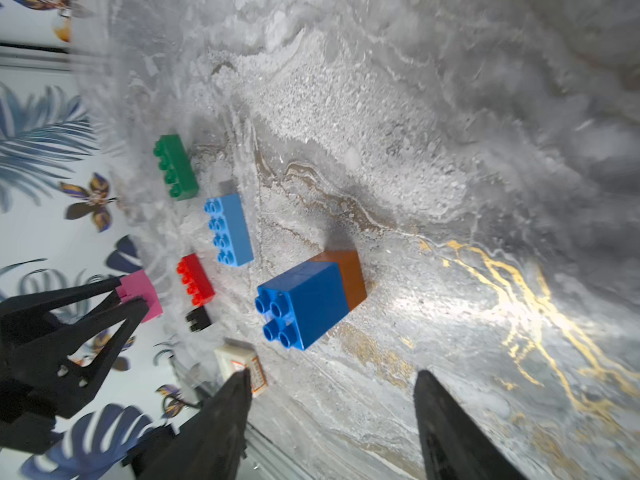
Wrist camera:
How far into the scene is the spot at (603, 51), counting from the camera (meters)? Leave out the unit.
0.079
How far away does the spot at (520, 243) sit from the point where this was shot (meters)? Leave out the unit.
0.109
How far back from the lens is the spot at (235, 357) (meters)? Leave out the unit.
0.338
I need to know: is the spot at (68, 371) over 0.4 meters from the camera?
no
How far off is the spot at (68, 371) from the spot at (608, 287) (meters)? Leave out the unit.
0.347
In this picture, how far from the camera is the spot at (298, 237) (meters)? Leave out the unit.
0.211
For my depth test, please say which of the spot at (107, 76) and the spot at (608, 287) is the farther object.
spot at (107, 76)
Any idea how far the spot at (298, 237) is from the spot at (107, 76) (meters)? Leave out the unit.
0.441
